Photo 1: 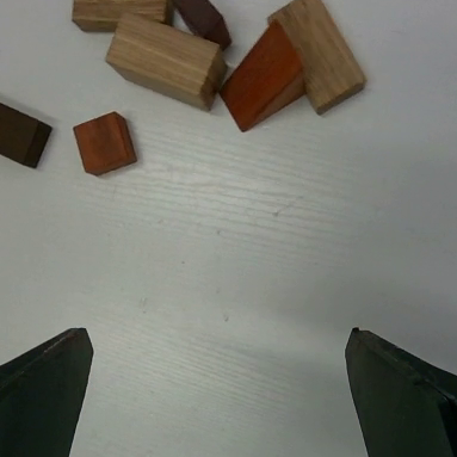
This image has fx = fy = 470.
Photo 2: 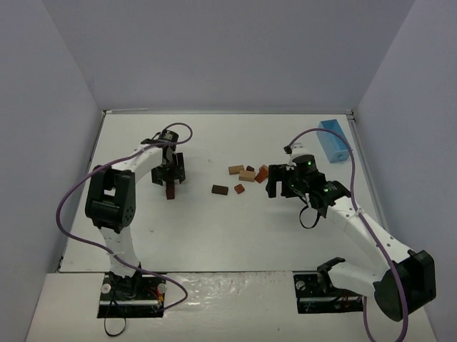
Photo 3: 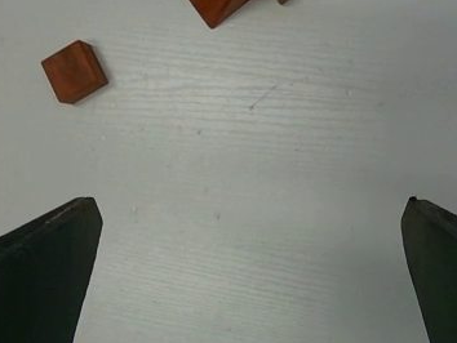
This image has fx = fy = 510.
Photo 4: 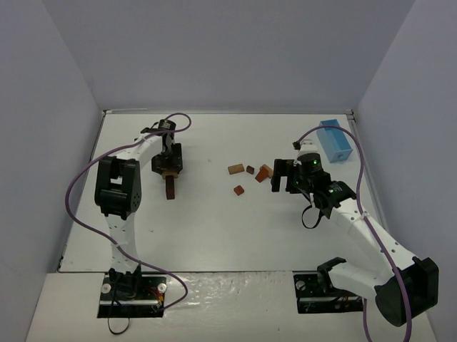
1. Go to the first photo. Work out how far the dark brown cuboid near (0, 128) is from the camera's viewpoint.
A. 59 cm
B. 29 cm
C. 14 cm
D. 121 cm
B
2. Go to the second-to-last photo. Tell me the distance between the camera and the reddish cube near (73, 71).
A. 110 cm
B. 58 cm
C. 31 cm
C
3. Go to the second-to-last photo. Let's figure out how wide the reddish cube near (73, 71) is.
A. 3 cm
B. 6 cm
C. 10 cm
A
